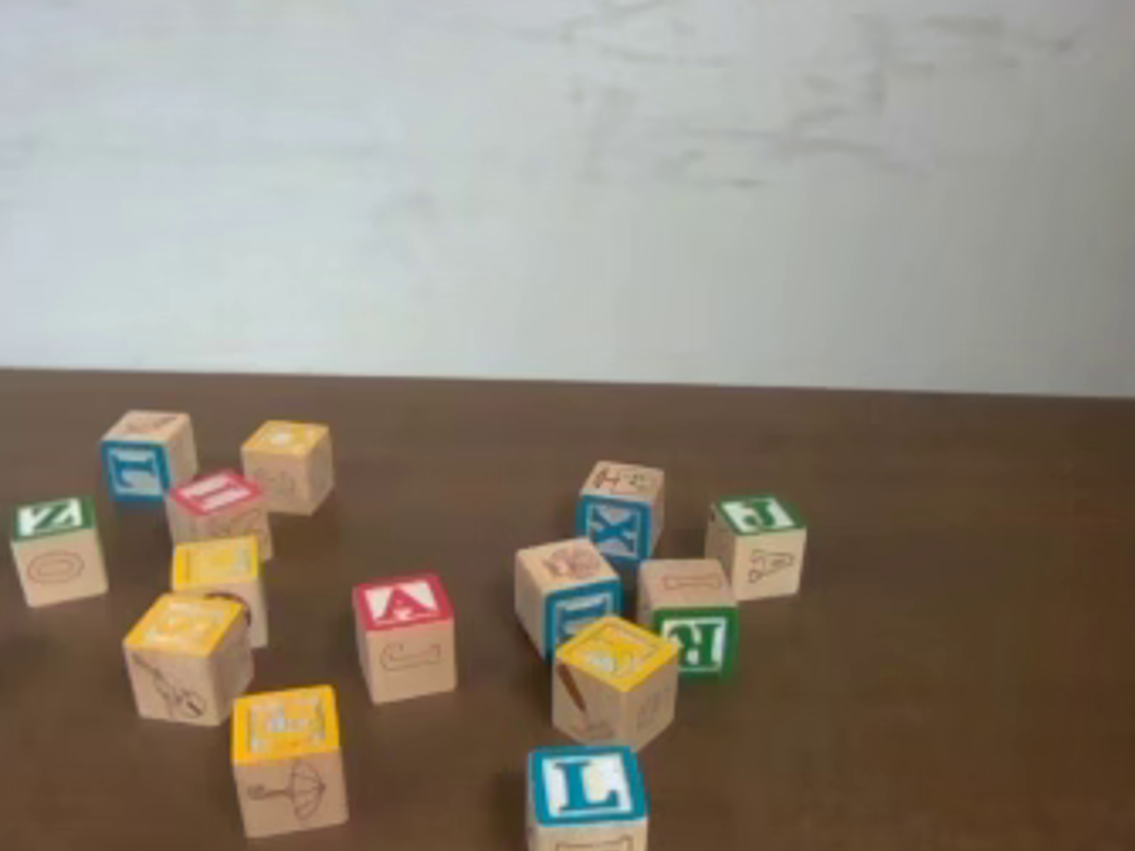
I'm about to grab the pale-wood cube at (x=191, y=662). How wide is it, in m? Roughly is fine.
approximately 0.04 metres
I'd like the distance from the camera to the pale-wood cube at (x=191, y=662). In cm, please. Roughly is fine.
approximately 35 centimetres
